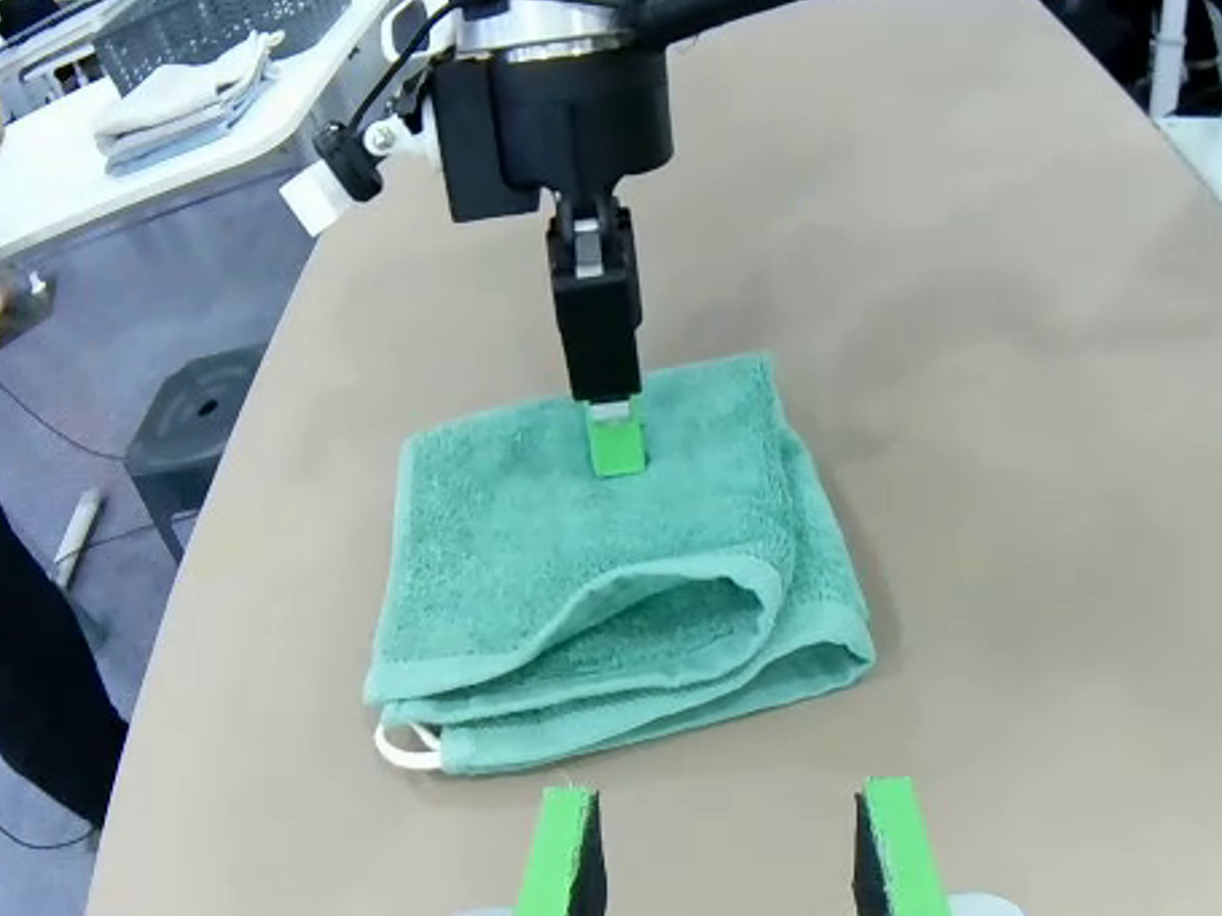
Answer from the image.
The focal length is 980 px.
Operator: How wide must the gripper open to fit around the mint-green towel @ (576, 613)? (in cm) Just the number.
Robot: 18.8
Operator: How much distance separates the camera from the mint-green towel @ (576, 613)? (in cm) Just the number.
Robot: 34.9
